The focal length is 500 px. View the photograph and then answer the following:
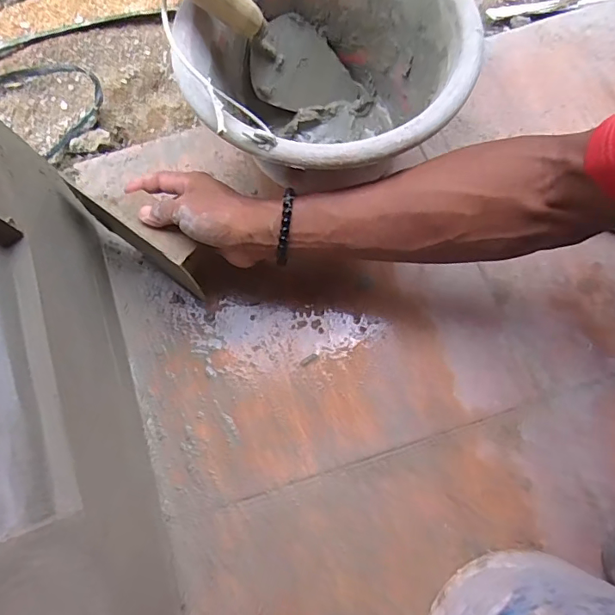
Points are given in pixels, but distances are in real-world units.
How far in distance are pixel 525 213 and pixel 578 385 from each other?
0.655 feet

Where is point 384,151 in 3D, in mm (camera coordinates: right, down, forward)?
(57, -117, 368)

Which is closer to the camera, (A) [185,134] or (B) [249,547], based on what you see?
(B) [249,547]

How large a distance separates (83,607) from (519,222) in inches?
14.53

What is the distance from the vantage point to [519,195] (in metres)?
0.354

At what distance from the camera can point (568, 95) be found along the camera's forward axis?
53.1cm

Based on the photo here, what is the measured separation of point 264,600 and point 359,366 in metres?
0.211

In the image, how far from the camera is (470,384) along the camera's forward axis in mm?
476

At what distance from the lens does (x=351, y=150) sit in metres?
0.365

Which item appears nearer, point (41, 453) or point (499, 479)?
point (41, 453)

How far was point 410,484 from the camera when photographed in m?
0.456

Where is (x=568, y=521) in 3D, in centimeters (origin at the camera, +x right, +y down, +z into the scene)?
(21.9, 17.9, 44.4)

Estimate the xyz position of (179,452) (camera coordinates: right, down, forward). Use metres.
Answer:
(-0.118, 0.131, 0.464)

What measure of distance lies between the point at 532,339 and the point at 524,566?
19.4 centimetres

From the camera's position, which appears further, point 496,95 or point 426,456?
point 496,95

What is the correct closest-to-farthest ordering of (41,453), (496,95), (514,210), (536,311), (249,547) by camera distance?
1. (41,453)
2. (514,210)
3. (249,547)
4. (536,311)
5. (496,95)

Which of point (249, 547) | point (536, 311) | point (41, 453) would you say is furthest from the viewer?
point (536, 311)

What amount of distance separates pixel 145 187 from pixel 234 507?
0.301 meters

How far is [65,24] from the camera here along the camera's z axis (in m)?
0.579

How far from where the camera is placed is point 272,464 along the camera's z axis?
462 mm

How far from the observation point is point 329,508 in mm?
453

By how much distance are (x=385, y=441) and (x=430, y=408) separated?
0.169ft

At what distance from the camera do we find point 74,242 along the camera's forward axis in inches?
17.99
